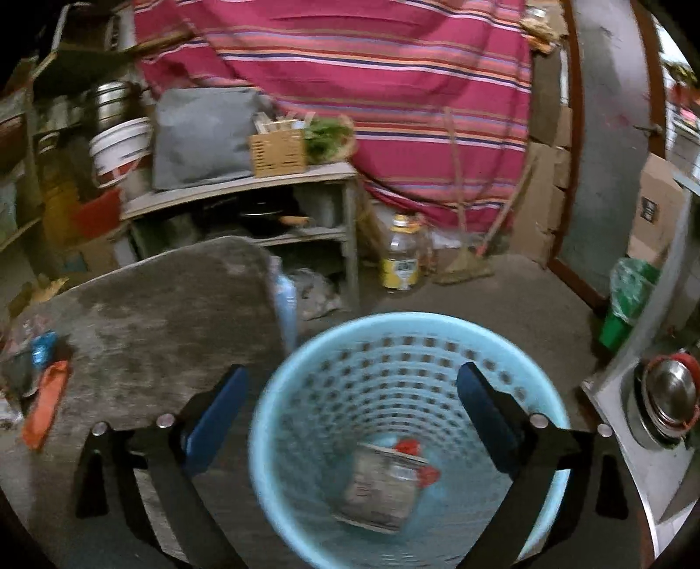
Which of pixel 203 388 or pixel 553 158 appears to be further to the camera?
pixel 553 158

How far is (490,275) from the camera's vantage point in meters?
1.23

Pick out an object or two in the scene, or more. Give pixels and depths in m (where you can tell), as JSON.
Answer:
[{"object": "green bin", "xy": [626, 302]}, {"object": "broom", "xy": [468, 263], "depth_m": 1.205}, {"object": "light blue perforated basket", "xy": [306, 394], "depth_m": 0.231}, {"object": "bottle", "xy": [400, 254], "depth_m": 1.048}, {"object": "silver packet", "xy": [385, 486], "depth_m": 0.275}]

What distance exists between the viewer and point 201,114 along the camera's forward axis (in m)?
0.60

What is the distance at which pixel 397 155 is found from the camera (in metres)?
1.05

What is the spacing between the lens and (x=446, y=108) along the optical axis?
0.96 m

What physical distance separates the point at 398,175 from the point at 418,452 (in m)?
1.08

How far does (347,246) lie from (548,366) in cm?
84.4

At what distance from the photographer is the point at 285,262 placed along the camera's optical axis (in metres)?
1.00

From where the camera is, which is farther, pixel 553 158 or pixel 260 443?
pixel 553 158

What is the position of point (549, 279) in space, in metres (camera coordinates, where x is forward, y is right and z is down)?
(1.189, 1.091, -0.048)

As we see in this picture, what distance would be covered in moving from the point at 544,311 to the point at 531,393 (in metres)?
1.07

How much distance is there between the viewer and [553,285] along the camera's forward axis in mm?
1142

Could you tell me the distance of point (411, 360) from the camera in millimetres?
290

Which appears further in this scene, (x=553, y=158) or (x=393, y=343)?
(x=553, y=158)

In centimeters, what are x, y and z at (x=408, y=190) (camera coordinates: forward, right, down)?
(114.6, 26.2, -43.9)

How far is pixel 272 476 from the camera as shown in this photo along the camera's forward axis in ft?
0.45

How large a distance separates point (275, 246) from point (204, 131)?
0.50 m
